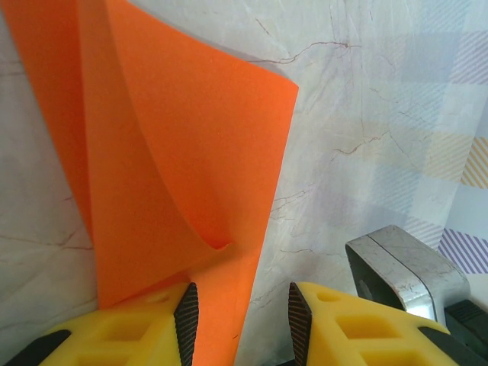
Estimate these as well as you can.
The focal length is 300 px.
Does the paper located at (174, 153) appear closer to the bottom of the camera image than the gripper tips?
No

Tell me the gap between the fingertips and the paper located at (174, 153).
4.9 centimetres

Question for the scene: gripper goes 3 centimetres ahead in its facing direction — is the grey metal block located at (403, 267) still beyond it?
No

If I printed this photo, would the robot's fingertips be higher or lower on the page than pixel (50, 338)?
Higher

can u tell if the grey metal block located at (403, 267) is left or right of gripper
Right

